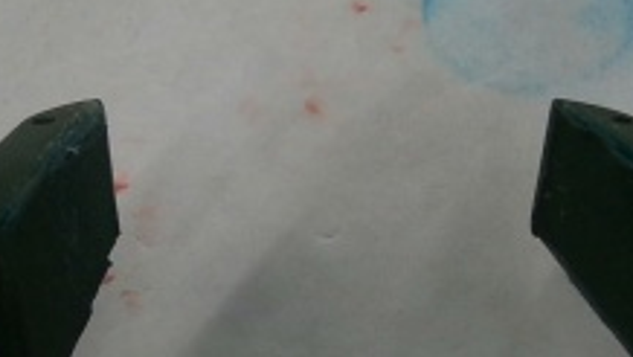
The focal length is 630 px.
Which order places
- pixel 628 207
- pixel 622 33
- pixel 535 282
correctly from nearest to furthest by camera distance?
1. pixel 628 207
2. pixel 535 282
3. pixel 622 33

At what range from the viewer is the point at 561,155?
0.310ft

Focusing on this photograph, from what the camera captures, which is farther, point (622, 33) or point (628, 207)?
point (622, 33)

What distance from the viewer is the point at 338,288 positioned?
0.118 metres

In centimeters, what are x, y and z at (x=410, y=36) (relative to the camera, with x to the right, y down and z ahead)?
(2.1, -3.2, 14.2)

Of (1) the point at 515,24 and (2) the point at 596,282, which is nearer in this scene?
(2) the point at 596,282

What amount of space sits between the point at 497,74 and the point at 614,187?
55mm

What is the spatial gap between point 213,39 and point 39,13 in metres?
0.051

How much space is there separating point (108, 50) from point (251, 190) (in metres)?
0.056

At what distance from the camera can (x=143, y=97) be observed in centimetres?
14.5

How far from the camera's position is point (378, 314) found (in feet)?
0.375

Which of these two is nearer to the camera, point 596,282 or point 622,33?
point 596,282

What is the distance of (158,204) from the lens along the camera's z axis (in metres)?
0.131

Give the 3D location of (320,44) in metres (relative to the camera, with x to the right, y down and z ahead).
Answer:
(0.001, -0.030, 0.144)

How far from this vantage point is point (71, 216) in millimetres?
91

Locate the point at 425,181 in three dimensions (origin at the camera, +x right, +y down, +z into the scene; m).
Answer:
(0.021, 0.001, 0.125)

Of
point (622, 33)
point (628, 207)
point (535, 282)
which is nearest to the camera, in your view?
point (628, 207)

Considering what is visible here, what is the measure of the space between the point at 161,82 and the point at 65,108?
0.148 feet

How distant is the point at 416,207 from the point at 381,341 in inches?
1.05

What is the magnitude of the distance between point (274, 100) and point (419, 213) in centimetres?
4.1

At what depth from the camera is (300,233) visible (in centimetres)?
12.4

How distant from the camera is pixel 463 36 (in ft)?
0.459

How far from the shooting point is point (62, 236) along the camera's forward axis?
0.087 metres
